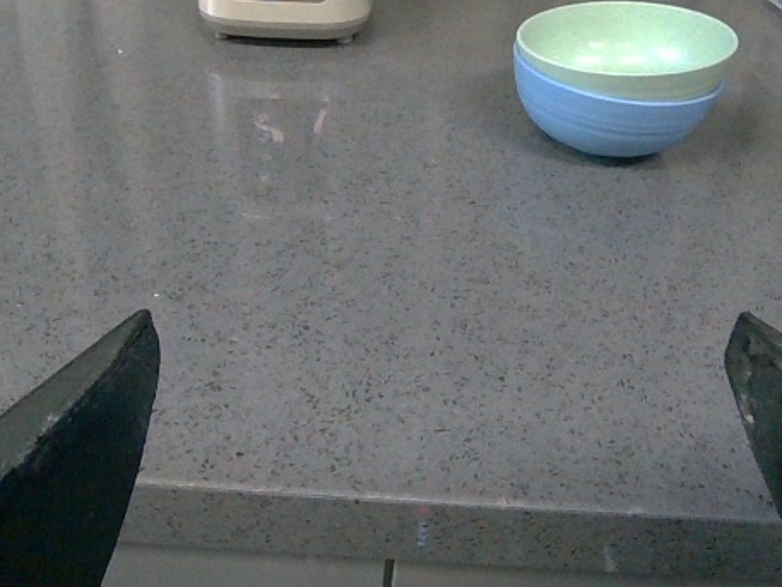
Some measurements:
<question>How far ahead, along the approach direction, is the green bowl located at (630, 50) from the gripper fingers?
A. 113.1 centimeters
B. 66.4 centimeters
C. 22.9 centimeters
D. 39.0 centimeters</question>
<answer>D</answer>
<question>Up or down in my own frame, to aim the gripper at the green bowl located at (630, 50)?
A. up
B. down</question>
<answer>B</answer>
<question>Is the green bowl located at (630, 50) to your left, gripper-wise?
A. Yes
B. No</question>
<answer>B</answer>
